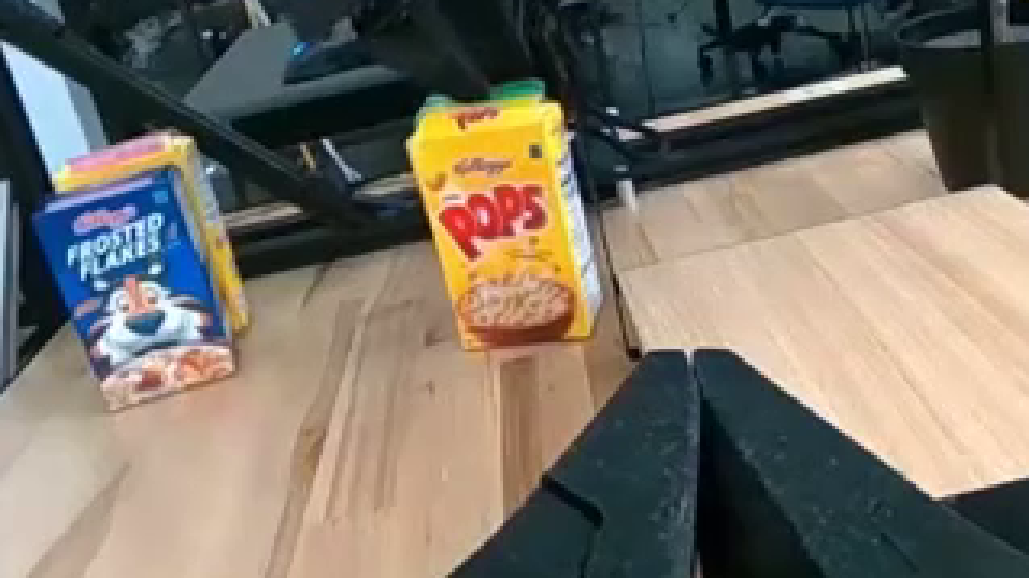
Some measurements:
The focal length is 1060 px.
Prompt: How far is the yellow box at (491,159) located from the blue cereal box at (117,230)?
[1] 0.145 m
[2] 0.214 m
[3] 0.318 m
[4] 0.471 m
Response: 2

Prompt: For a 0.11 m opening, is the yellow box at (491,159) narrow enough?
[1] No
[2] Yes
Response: 2

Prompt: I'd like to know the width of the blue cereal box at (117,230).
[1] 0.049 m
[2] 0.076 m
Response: 2

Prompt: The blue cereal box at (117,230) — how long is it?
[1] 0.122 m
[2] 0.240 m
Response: 1

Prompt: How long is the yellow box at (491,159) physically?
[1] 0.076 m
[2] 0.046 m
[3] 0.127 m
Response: 3

